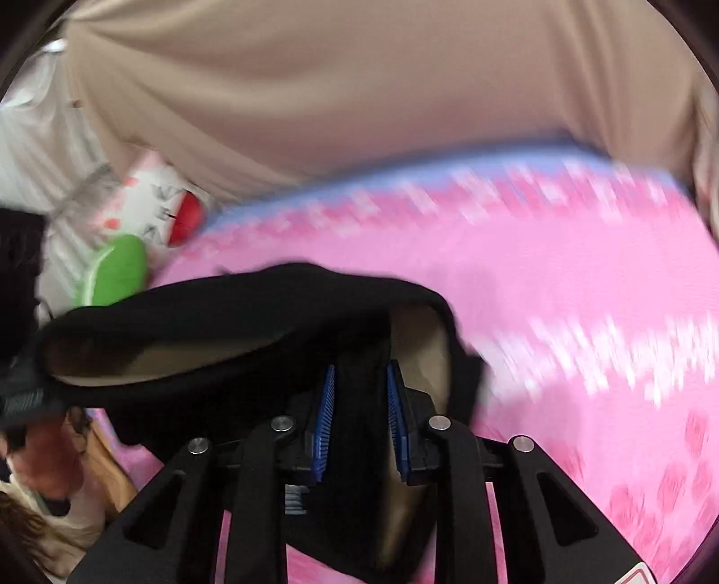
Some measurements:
Please compute the straight-line distance between pixel (399, 87) and pixel (410, 462). (in centimeters)
~43.1cm.
Find the depth of pixel (399, 87). (in centimeters)
~30.8cm.
Give the 3D distance separating pixel (560, 283) and pixel (505, 152). (in centimeters)
~30.2cm.
